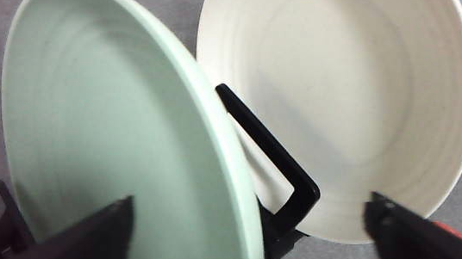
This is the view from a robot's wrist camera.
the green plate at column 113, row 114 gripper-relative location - Left: 7 centimetres; up: 1 centimetre; forward: 7 centimetres
